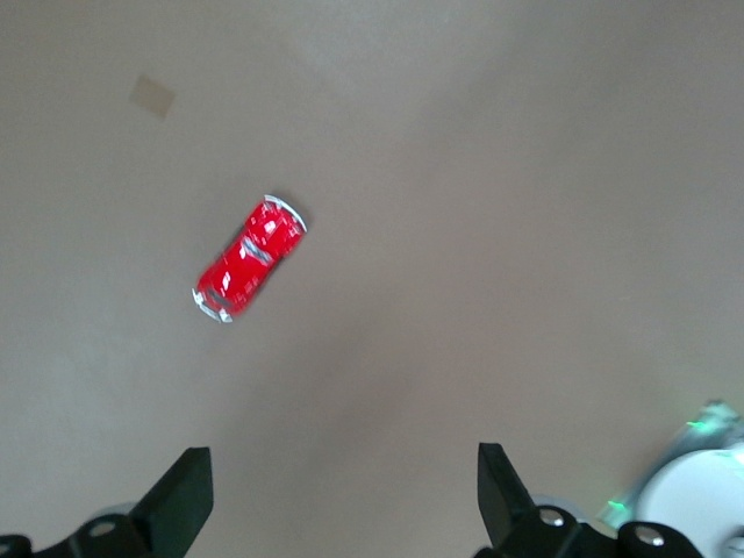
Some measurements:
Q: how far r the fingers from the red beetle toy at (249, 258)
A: 24.9 centimeters
